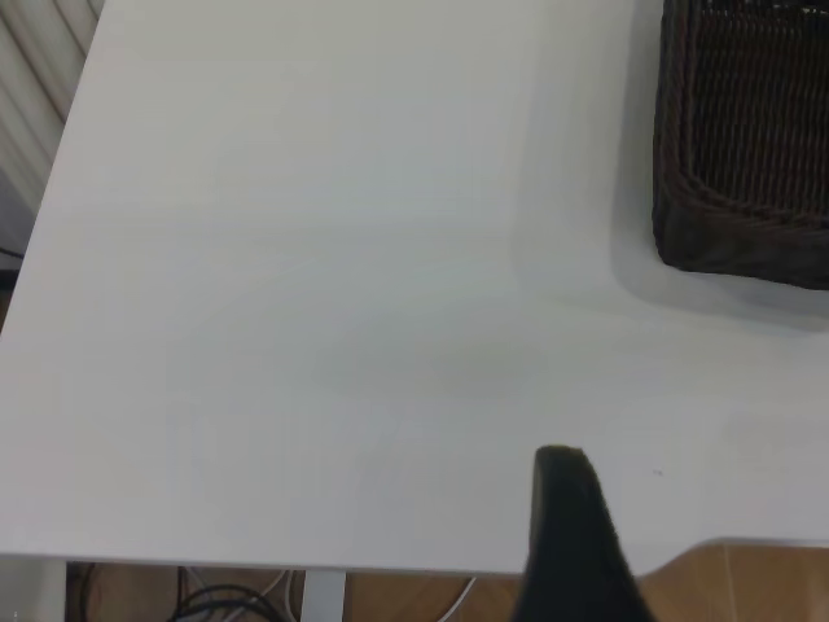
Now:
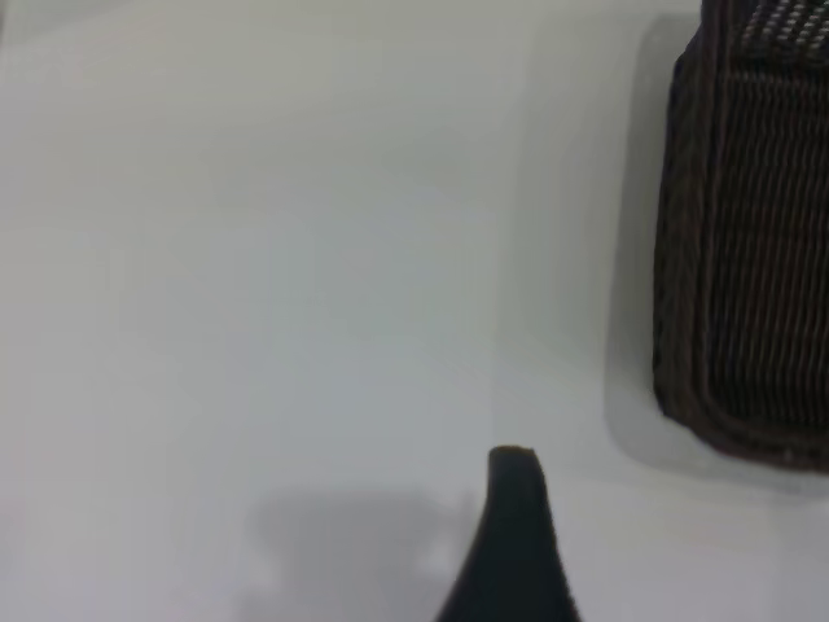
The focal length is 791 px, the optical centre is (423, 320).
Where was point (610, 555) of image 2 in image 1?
[616, 373]
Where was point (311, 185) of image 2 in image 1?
[357, 91]
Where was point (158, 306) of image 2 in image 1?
[224, 176]
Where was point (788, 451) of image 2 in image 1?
[764, 226]
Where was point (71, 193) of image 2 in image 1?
[158, 94]
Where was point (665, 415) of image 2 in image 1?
[664, 262]
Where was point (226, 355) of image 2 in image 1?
[279, 213]
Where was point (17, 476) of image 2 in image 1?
[93, 300]
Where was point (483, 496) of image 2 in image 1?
[501, 325]
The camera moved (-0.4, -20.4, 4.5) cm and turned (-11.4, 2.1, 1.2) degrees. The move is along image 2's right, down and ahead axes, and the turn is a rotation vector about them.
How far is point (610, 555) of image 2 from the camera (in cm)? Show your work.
In image 1: (616, 373)
Lens distortion: small
With the camera's turn undone = (616, 373) rotated by (11.4, -2.1, -1.2) degrees = (586, 211)
Disparity in y = 211 - 555 = -344 px
Pixels from centre = 211 - 320 = -109 px
Depth = (focal length · move down - pixels from centre · move ahead) / disparity = (791 · (-20.4) - (-109) · 4.5) / (-344) = (-16136.4 - (-490.5)) / (-344) = -15645.9 / (-344) = 45.5 cm
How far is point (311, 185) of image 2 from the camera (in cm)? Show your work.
In image 1: (357, 91)
Lens distortion: small
With the camera's turn undone = (357, 91) rotated by (11.4, -2.1, -1.2) degrees = (314, -92)
Disparity in y = -92 - 185 = -277 px
Pixels from centre = -92 - 320 = -412 px
Depth = (focal length · move down - pixels from centre · move ahead) / disparity = (791 · (-20.4) - (-412) · 4.5) / (-277) = (-16136.4 - (-1854)) / (-277) = -14282.4 / (-277) = 51.6 cm
